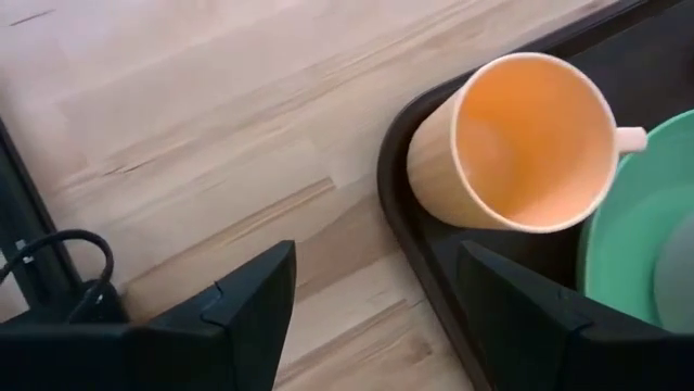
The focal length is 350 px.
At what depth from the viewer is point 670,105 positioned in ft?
0.918

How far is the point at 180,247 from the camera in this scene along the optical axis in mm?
229

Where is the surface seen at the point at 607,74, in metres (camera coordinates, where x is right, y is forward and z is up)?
(0.203, 0.274, 0.098)

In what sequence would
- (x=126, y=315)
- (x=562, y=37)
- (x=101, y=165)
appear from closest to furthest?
(x=126, y=315), (x=101, y=165), (x=562, y=37)

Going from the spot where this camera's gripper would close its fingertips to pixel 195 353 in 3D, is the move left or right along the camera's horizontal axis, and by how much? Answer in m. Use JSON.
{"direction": "left", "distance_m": 0.032}

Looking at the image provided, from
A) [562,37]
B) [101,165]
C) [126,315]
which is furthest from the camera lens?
[562,37]

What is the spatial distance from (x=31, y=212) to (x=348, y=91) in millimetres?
216

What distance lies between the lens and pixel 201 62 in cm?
23.9

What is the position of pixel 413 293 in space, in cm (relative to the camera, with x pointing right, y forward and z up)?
(4.5, 24.6, -6.6)

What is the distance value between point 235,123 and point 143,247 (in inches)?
3.95

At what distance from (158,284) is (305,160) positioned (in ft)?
0.409

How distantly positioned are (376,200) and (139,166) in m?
0.160

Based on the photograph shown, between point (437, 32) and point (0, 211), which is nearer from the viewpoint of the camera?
point (0, 211)

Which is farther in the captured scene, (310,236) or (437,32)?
(437,32)

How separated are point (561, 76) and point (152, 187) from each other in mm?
247

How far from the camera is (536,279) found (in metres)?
0.078

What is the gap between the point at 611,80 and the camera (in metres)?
0.274

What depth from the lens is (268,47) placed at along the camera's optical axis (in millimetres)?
245

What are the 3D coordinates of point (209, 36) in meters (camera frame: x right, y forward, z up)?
(-0.097, 0.241, 0.112)

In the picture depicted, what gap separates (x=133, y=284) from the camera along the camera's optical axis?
22.3cm

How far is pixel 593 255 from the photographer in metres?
0.247

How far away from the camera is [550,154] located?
0.206 m

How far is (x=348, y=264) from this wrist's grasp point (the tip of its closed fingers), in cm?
13.5

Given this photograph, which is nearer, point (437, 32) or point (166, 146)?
point (166, 146)

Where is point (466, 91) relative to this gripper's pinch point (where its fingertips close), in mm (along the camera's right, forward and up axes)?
(43, 50, 68)

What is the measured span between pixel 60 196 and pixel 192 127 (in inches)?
3.63

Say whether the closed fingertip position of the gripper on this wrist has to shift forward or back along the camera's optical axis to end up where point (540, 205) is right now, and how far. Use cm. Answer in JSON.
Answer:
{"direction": "forward", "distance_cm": 8.9}
